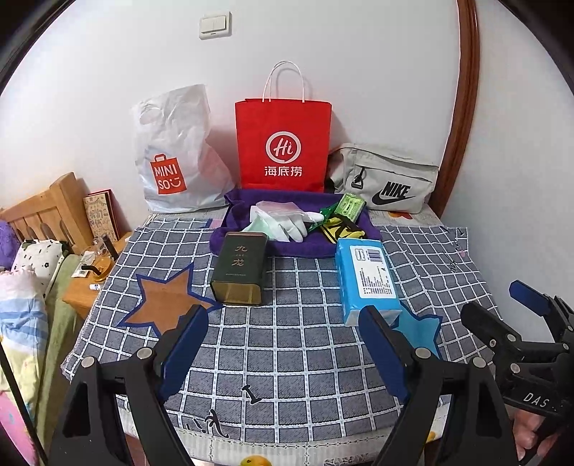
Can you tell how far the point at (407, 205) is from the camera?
approximately 22.7 in
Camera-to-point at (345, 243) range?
approximately 15.5 in
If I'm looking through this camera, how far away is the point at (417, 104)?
approximately 19.6 in
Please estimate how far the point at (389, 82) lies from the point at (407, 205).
approximately 15.3 in
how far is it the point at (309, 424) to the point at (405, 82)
approximately 33.5 in
